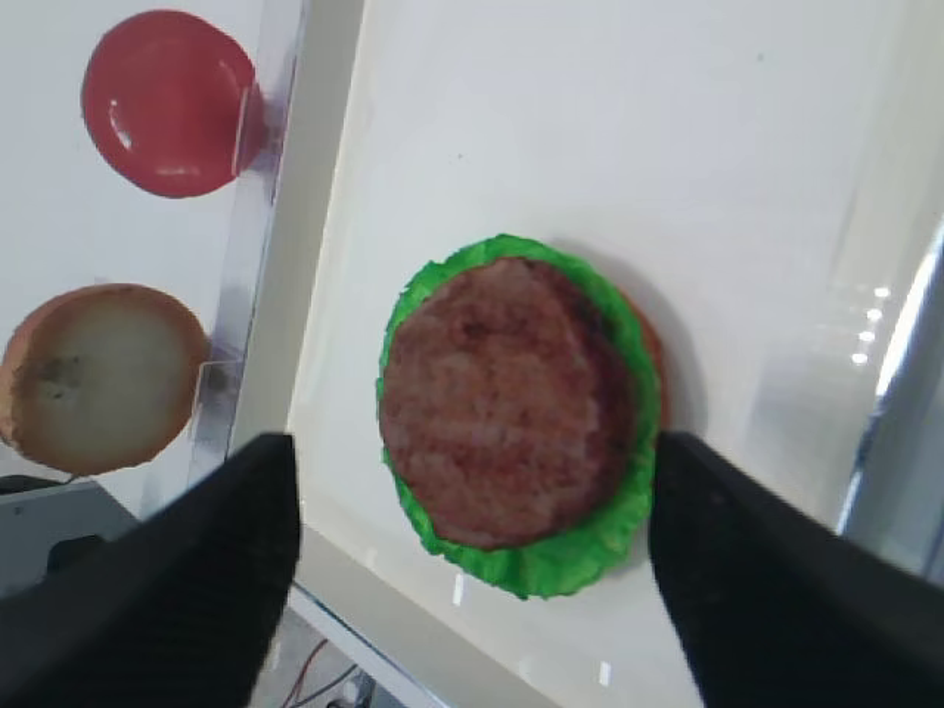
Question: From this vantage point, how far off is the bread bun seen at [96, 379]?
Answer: around 13.4 in

